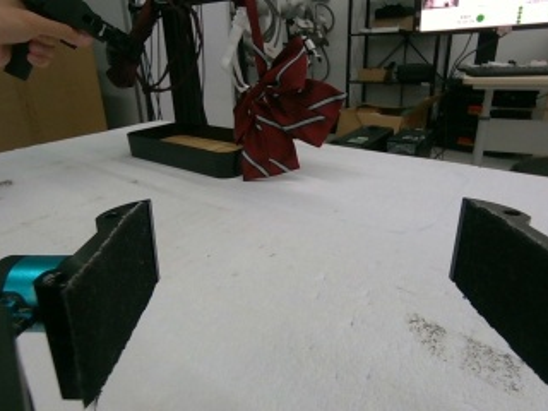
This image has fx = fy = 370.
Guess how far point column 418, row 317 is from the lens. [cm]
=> Around 20.1 cm.
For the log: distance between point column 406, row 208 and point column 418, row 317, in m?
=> 0.145 m
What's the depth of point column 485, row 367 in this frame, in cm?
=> 16.9 cm or so.
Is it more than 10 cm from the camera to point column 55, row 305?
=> no
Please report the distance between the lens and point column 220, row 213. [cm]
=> Approximately 33.1 cm.
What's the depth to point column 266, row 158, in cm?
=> Roughly 40.2 cm.
